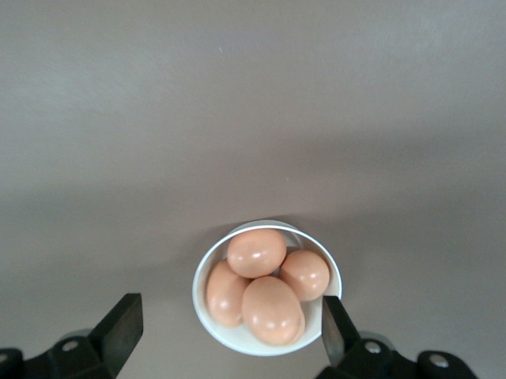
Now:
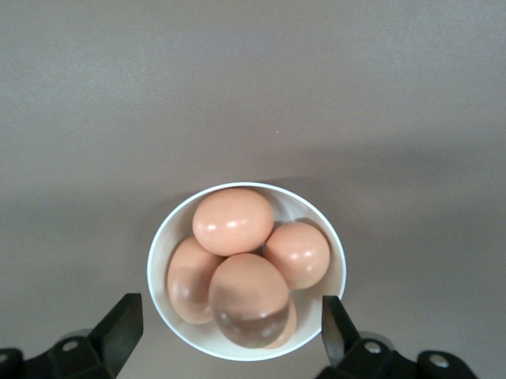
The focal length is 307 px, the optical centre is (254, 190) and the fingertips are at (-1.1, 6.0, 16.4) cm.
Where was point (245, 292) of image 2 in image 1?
[268, 306]
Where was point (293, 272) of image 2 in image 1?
[302, 289]
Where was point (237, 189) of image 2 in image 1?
[259, 229]
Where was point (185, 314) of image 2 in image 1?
[221, 320]
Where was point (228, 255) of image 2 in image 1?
[253, 277]
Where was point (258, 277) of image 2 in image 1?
[277, 295]
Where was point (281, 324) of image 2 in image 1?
[295, 329]
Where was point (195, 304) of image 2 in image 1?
[229, 313]
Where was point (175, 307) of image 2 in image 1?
[213, 315]
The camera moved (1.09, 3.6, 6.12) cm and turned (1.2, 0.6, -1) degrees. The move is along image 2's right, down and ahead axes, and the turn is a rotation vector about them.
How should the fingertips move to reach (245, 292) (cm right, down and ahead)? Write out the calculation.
In image 1: (268, 306)
Lens distortion: small
Without the rotation = (268, 306) rotated by (-1.2, -0.6, 1) degrees = (263, 314)
Shift in y = 314 - 292 = 22 px
Pixels from centre = 314 - 190 = 124 px
Depth = (focal length × move down - pixels from centre × move ahead) / shift = (307 × 3.6 - 124 × 6.12) / 22 = (1105.2 - 758.88) / 22 = 346.32 / 22 = 15.7 cm
Right of the camera = (x - centre x) × depth / focal length = (245 - 254) × 15.7 / 307 = -0.5 cm
Down from the camera = (y - centre y) × depth / focal length = (292 - 190) × 15.7 / 307 = 5.2 cm
Offset = (right, down, depth) - fingertips = (-0.5, 5.2, 15.7) - (-1.1, 6.0, 16.4) = (0.6, -0.8, -0.7) cm
Between the fingers? yes
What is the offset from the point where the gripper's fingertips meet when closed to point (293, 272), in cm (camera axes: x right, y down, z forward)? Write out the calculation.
In image 1: (302, 289)
Lens distortion: small
Without the rotation = (302, 289) rotated by (-1.2, -0.6, 1) degrees = (297, 297)
Shift in y = 297 - 272 = 25 px
Pixels from centre = 297 - 190 = 107 px
Depth = (focal length × move down - pixels from centre × move ahead) / shift = (307 × 3.6 - 107 × 6.12) / 25 = (1105.2 - 654.84) / 25 = 450.36 / 25 = 18.0 cm
Right of the camera = (x - centre x) × depth / focal length = (293 - 254) × 18.0 / 307 = 2.3 cm
Down from the camera = (y - centre y) × depth / focal length = (272 - 190) × 18.0 / 307 = 4.8 cm
Offset = (right, down, depth) - fingertips = (2.3, 4.8, 18.0) - (-1.1, 6.0, 16.4) = (3.4, -1.2, 1.6) cm
Between the fingers? no
